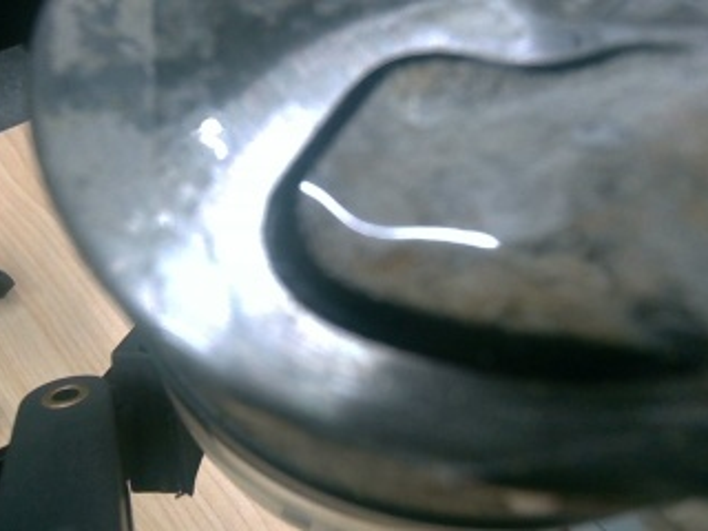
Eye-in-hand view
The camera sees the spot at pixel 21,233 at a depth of 34.2 centimetres.
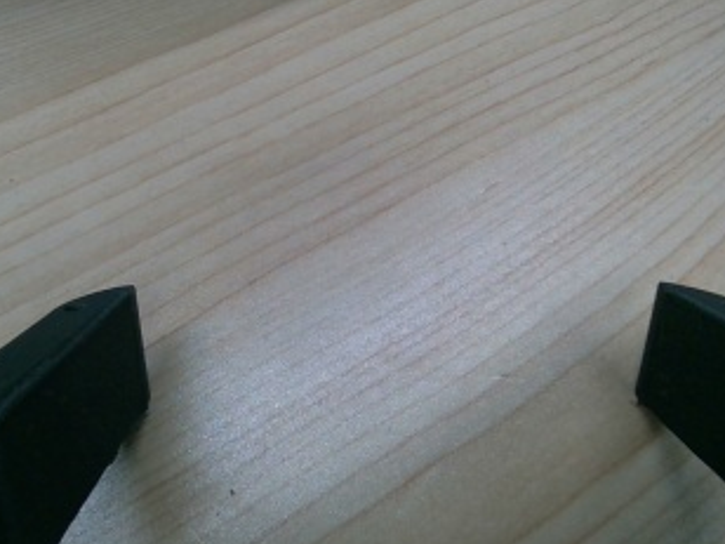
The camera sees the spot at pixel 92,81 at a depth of 11.8 centimetres.
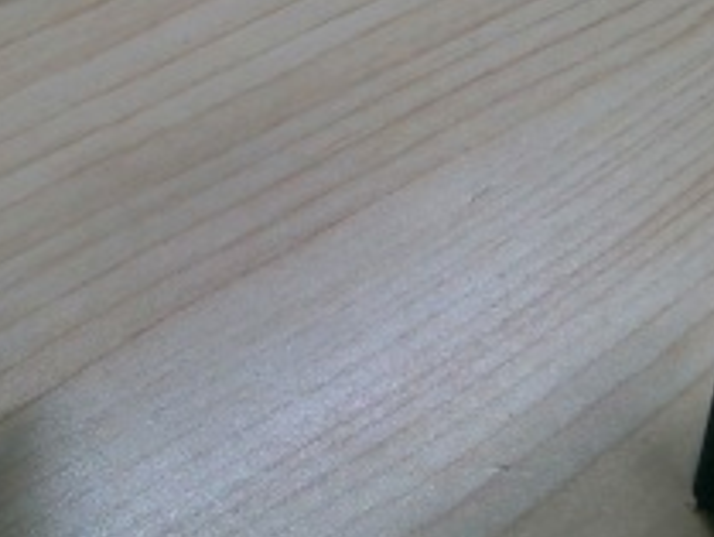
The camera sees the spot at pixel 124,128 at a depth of 11.1 centimetres.
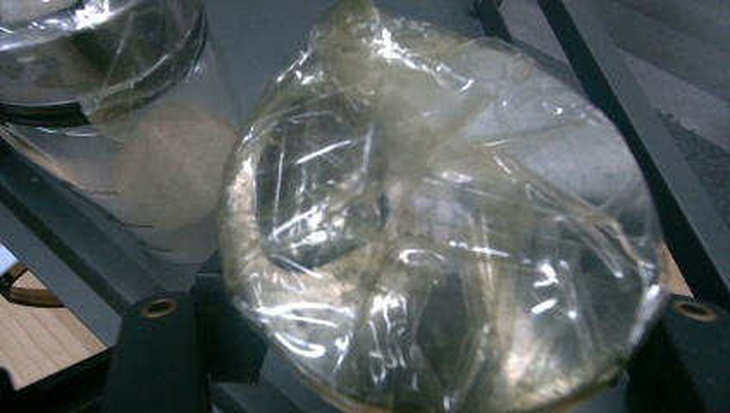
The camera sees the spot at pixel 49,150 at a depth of 8.8 centimetres.
